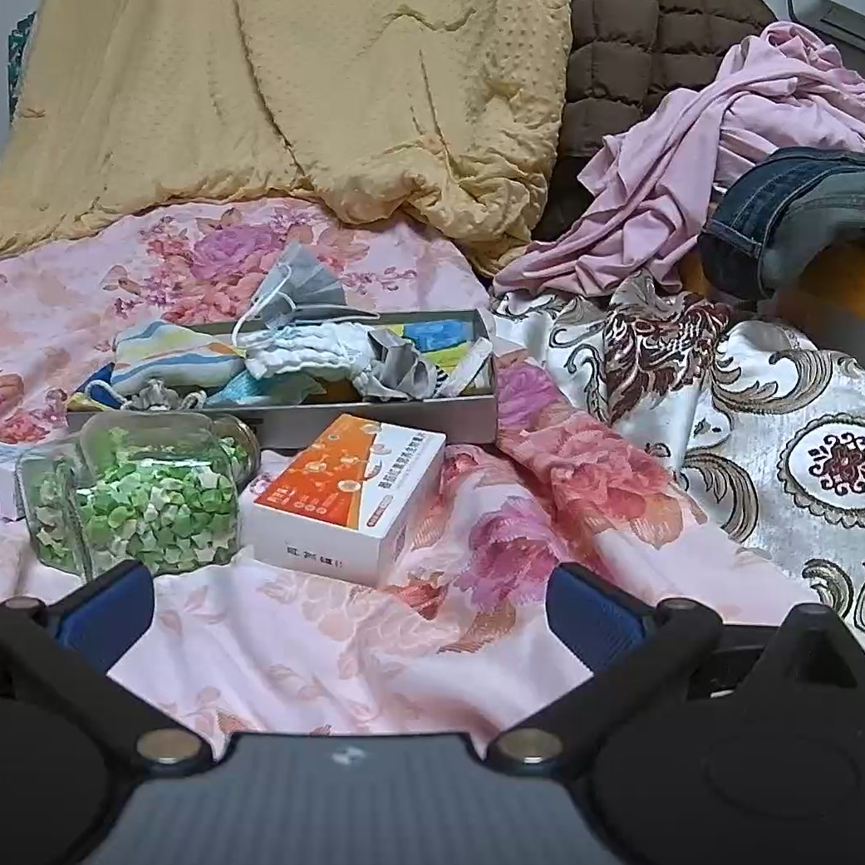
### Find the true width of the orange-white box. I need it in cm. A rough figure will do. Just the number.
9

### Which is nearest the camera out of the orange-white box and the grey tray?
orange-white box

